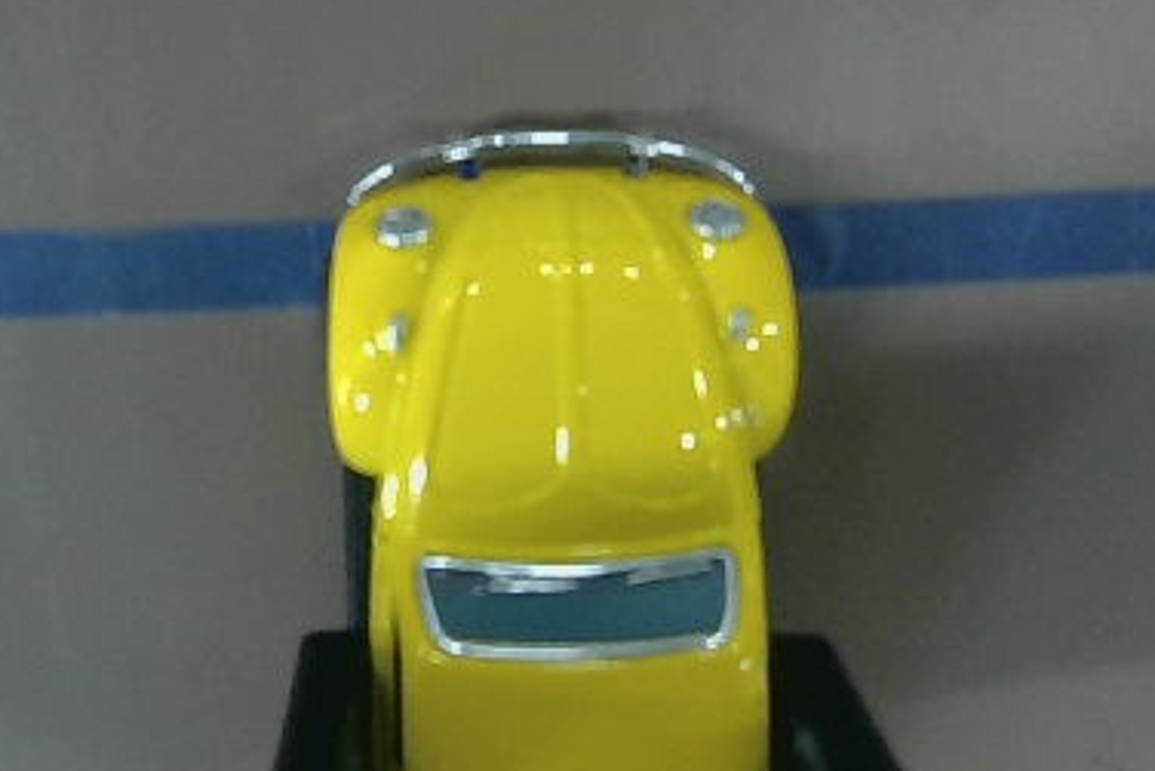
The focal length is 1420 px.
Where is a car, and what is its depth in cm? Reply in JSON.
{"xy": [563, 327], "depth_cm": 14.1}
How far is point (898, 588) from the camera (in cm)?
17.3
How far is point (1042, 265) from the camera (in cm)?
16.8
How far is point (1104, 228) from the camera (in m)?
0.17
